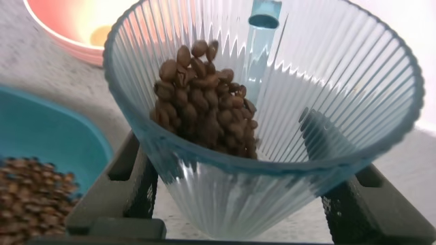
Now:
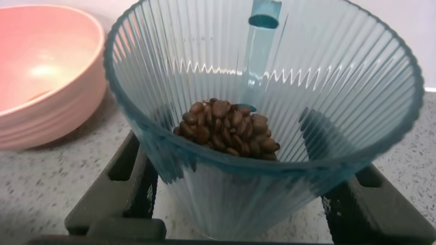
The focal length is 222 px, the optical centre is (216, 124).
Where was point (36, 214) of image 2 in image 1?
[110, 111]
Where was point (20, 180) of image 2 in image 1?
[97, 87]
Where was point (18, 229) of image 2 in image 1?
[101, 116]
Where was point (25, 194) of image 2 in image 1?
[102, 97]
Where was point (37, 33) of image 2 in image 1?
out of view
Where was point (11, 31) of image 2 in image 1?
out of view
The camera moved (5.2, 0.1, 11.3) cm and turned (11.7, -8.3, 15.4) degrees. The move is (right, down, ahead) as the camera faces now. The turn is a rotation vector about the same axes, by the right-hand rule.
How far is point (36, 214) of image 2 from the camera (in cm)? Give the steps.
In image 1: (110, 111)
Lens distortion: small
Corrected for the turn = (110, 111) rotated by (-11.7, 8.3, -15.4) degrees = (151, 179)
Parallax in x = 151 - 36 = 115 px
Pixels from centre = 151 - 216 = -65 px
Depth = (focal length * move right - pixels from centre * move ahead) / parallax = (222 * 5.2 - (-65) * 11.3) / 115 = (1154.4 - (-734.5)) / 115 = 1888.9 / 115 = 16.4 cm
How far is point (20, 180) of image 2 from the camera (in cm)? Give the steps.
In image 1: (97, 87)
Lens distortion: small
Corrected for the turn = (97, 87) rotated by (-11.7, 8.3, -15.4) degrees = (136, 160)
Parallax in x = 136 - 20 = 116 px
Pixels from centre = 136 - 216 = -80 px
Depth = (focal length * move right - pixels from centre * move ahead) / parallax = (222 * 5.2 - (-80) * 11.3) / 116 = (1154.4 - (-904)) / 116 = 2058.4 / 116 = 17.7 cm
